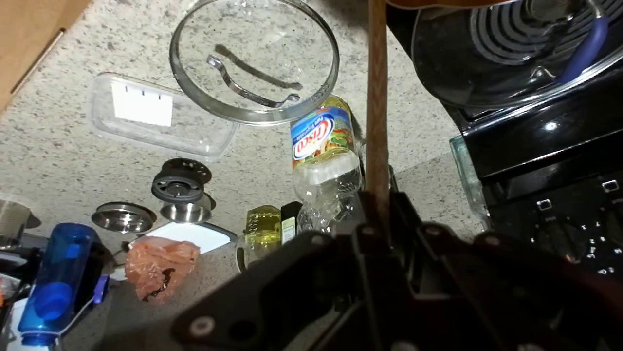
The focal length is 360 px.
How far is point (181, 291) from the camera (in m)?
1.097
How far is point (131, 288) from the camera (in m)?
1.286
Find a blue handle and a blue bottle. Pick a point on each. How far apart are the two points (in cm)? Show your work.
Blue handle: at (585, 54), depth: about 35.3 cm
Blue bottle: at (48, 311), depth: about 84.6 cm
Difference across the image: about 99.7 cm
Depth difference = 84.6 - 35.3 = 49.3 cm
Distance = sqrt(difference across the image^2 + depth difference^2) = sqrt(99.7^2 + 49.3^2) = 111.2 cm
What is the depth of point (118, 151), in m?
0.670
